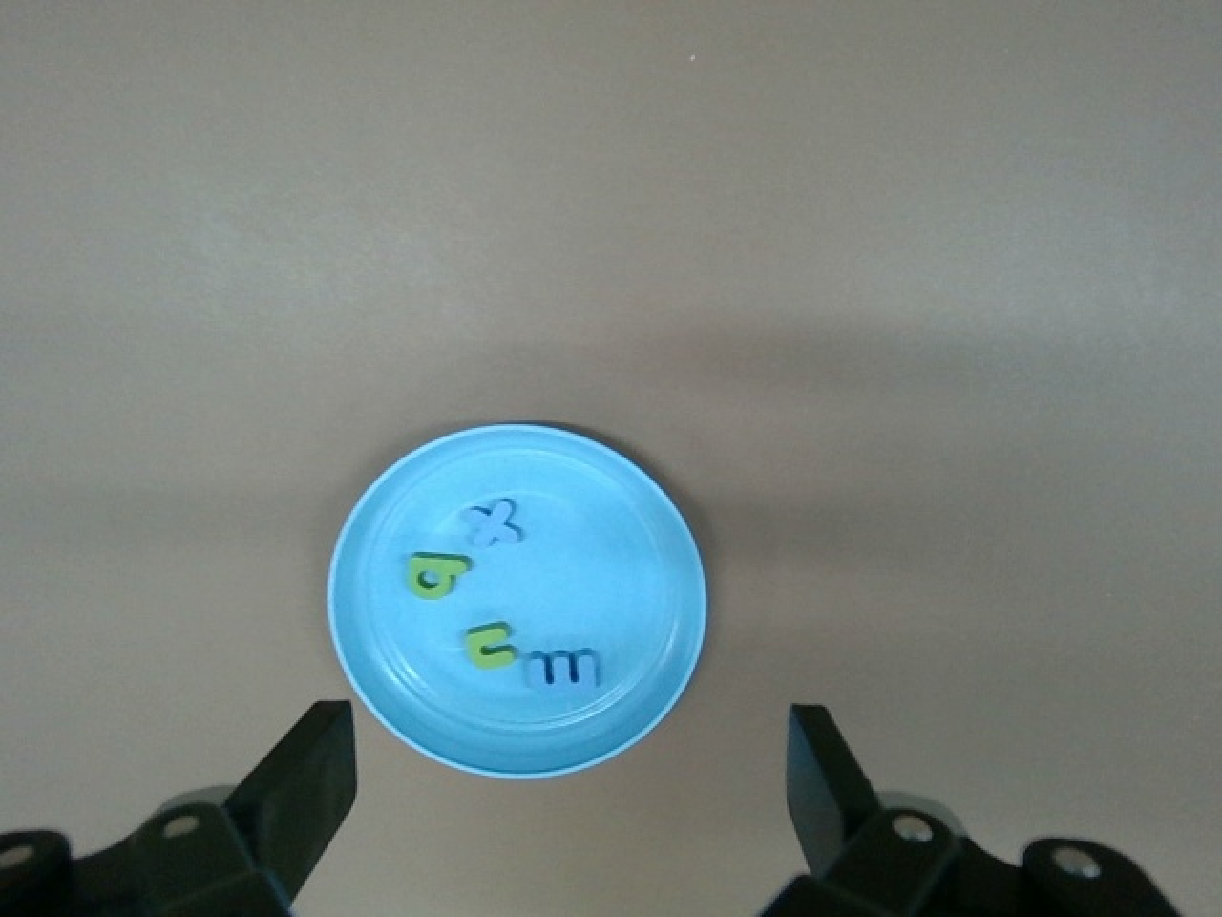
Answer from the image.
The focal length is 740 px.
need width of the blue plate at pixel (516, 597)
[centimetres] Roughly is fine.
About 20 cm, judging by the image.
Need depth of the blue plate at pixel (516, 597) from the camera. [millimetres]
The depth is 412 mm.
